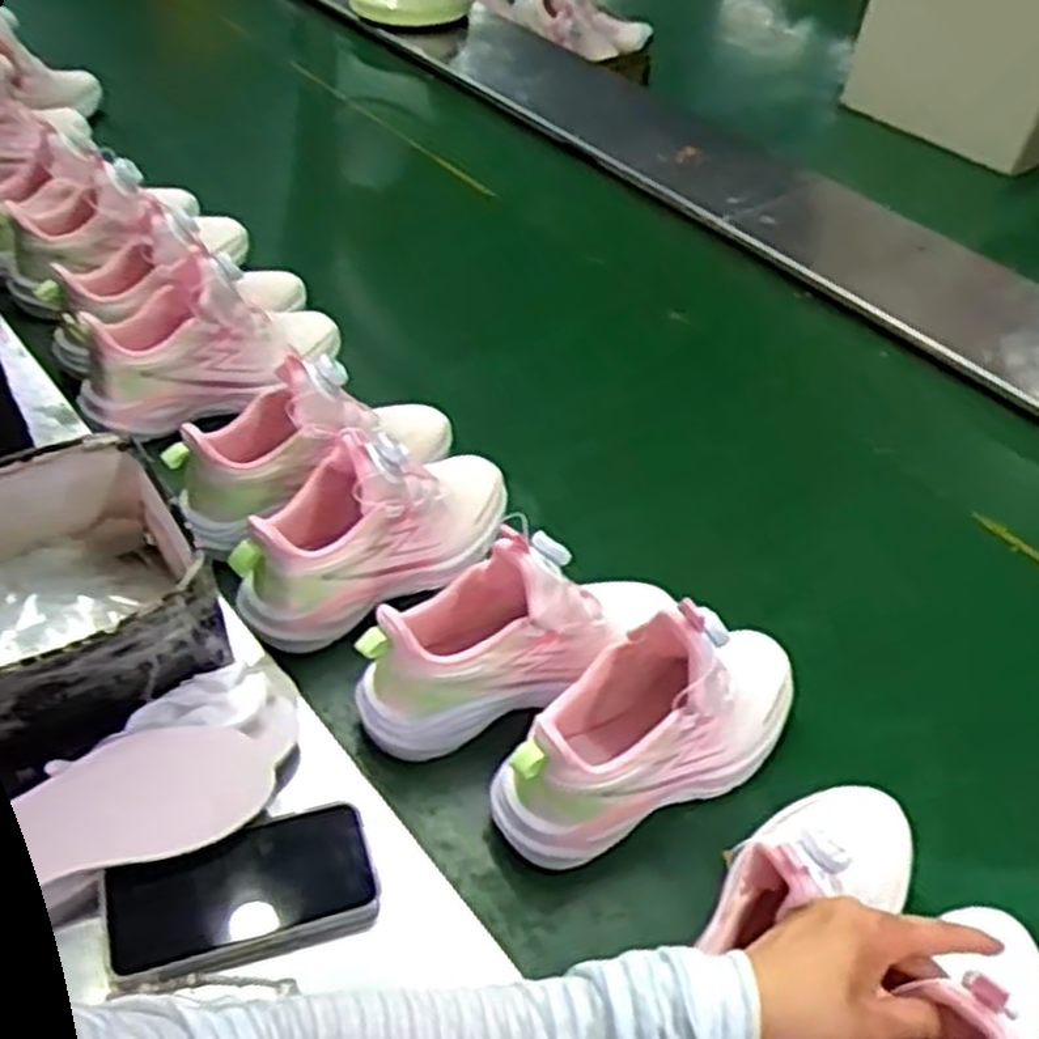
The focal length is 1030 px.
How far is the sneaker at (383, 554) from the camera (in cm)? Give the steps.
Edges: (254, 631), (491, 461)
Physical size across the view ≈ 22.5 cm
Size in the image = √((491 - 254)² + (631 - 461)²) = 292 px
Depth = focal length · physical size / size in the image = 1030 · 22.5 / 292 = 79.4 cm
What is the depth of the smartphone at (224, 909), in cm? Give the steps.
Edges: (105, 937), (372, 861)
Physical size across the view ≈ 16.0 cm
Size in the image = √((372 - 105)² + (937 - 861)²) = 278 px
Depth = focal length · physical size / size in the image = 1030 · 16.0 / 278 = 59.3 cm
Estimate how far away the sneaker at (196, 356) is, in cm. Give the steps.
Edges: (97, 425), (261, 308)
Physical size across the view ≈ 18.6 cm
Size in the image = √((261 - 97)² + (425 - 308)²) = 201 px
Depth = focal length · physical size / size in the image = 1030 · 18.6 / 201 = 95.3 cm
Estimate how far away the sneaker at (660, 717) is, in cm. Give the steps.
Edges: (500, 832), (780, 646)
Physical size across the view ≈ 22.3 cm
Size in the image = √((780 - 500)² + (832 - 646)²) = 336 px
Depth = focal length · physical size / size in the image = 1030 · 22.3 / 336 = 68.4 cm
